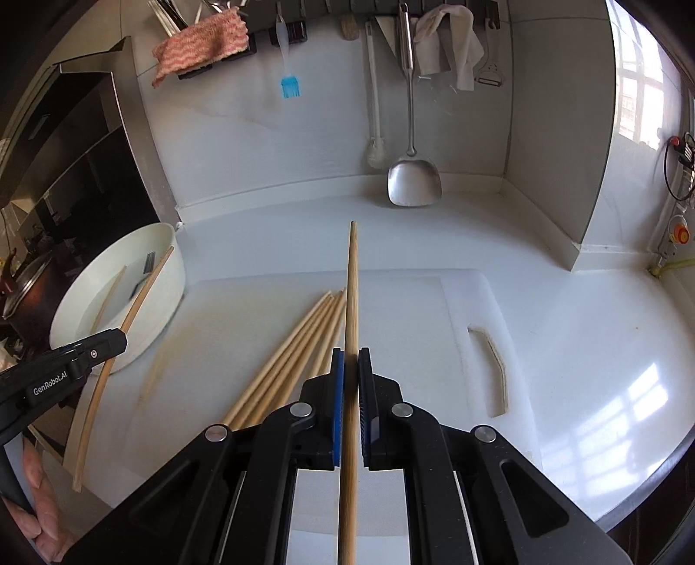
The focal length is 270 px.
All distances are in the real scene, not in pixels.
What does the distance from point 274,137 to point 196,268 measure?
0.280m

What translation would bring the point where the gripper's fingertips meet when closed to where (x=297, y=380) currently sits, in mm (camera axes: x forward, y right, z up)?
(89, -46, -36)

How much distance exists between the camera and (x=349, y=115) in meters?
0.402

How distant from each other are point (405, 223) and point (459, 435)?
377mm

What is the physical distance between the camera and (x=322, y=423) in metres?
0.072

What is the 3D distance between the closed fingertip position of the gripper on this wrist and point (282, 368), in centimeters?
11.8

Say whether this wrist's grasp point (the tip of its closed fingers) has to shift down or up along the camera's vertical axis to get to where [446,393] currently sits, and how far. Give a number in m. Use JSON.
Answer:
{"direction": "down", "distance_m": 0.043}

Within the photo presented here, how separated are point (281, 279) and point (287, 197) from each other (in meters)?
0.261

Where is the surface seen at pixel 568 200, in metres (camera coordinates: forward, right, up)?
(0.286, 0.337, 0.148)

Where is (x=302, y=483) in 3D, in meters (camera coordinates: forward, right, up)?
(0.159, -0.034, -0.137)

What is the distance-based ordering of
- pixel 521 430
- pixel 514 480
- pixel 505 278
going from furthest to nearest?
pixel 505 278 → pixel 521 430 → pixel 514 480

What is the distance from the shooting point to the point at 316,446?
0.210 ft

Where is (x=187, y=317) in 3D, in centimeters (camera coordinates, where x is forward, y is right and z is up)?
(29.2, -20.4, -2.7)

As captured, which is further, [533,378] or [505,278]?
[505,278]

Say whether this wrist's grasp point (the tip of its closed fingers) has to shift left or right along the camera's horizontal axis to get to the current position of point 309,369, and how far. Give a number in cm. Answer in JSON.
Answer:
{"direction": "left", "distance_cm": 3.5}

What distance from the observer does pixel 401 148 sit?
0.439 m

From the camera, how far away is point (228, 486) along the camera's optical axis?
0.166 ft

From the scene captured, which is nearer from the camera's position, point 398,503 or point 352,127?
point 398,503

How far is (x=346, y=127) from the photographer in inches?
16.49

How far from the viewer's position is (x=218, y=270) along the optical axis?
366mm

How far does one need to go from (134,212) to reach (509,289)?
70.7 cm

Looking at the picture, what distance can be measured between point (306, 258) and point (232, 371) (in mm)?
185

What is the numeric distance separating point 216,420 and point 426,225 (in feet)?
1.258

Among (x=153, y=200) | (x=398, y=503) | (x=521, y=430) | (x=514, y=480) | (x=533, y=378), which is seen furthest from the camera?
(x=153, y=200)

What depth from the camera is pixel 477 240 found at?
36.2 cm

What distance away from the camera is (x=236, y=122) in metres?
0.397

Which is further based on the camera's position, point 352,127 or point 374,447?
point 352,127
